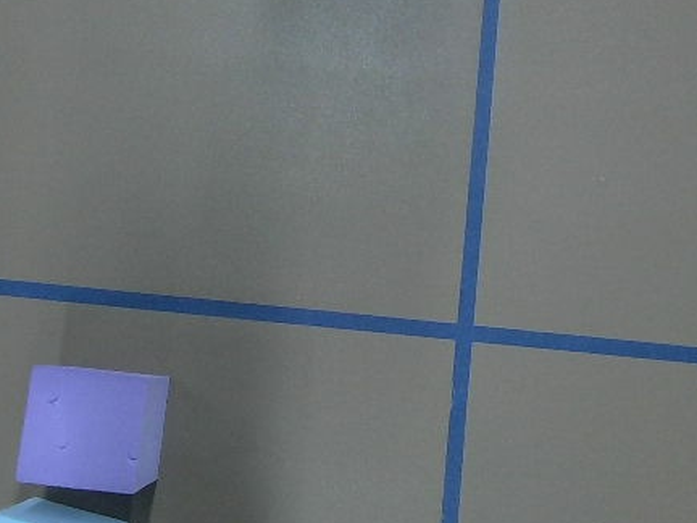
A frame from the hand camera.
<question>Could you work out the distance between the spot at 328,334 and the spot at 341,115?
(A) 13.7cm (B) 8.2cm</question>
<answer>A</answer>
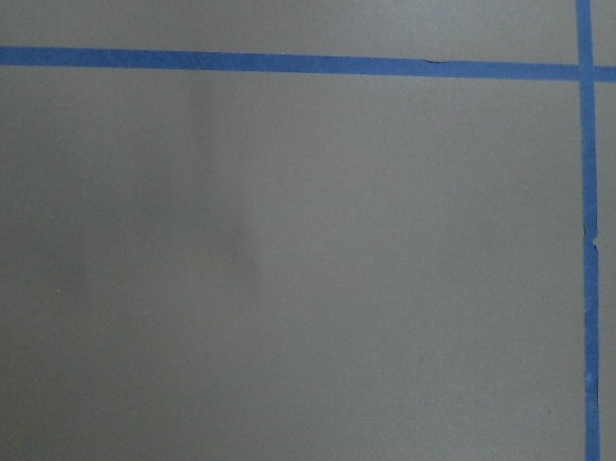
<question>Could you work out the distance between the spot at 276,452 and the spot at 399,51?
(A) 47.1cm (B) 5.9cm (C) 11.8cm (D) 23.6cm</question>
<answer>D</answer>
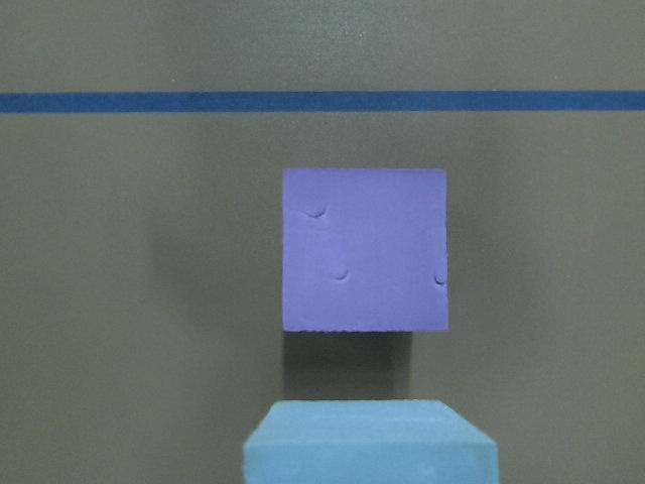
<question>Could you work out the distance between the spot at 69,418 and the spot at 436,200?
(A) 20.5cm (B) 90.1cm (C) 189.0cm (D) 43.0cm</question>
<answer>A</answer>
